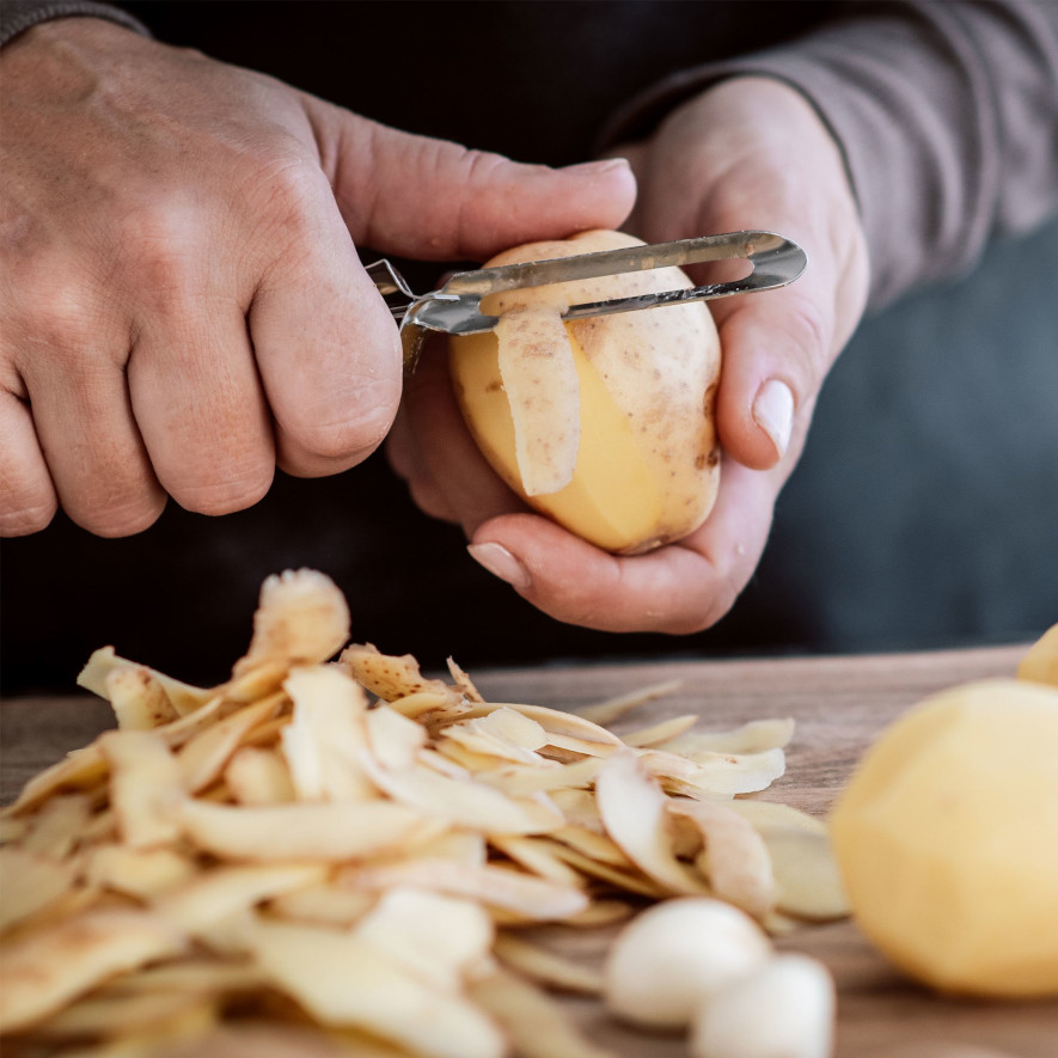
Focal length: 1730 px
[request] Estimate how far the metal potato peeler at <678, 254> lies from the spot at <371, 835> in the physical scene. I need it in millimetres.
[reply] 142 mm
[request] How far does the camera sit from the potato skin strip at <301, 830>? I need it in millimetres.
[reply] 261 mm
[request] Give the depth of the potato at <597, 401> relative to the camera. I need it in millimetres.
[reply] 357 mm
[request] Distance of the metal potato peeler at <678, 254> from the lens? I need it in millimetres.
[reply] 346 mm
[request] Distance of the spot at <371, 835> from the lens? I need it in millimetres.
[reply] 262 mm
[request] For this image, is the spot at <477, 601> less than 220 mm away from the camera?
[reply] No
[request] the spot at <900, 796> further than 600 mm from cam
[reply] No
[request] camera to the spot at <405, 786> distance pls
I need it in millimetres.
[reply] 275 mm
